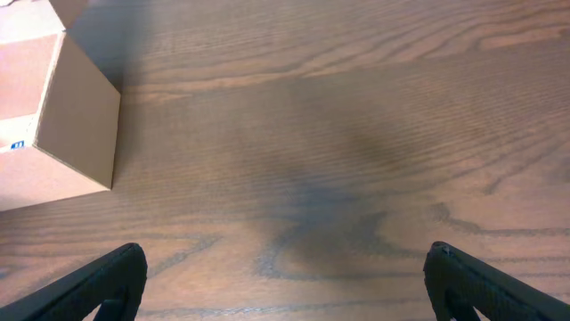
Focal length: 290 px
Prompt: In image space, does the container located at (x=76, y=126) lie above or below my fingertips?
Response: The container located at (x=76, y=126) appears above the fingertips in the photo.

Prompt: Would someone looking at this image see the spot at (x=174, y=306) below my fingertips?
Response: Yes.

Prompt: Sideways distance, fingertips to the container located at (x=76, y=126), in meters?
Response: Approximately 0.196 meters left.

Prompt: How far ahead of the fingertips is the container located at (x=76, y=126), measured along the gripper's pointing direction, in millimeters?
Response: Looks like 185 millimeters.

